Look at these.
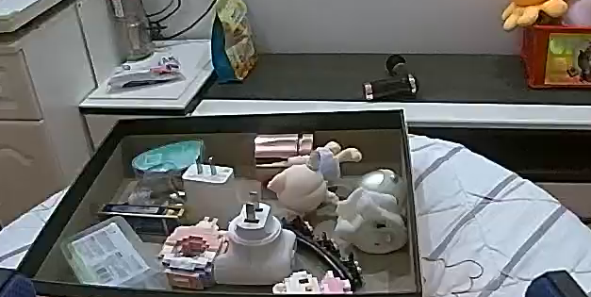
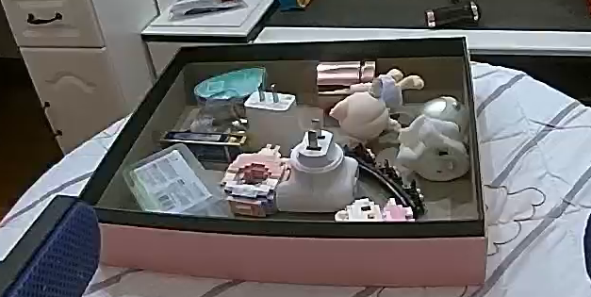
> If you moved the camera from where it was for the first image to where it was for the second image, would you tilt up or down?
down
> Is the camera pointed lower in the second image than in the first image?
yes
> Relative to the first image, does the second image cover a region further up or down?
down
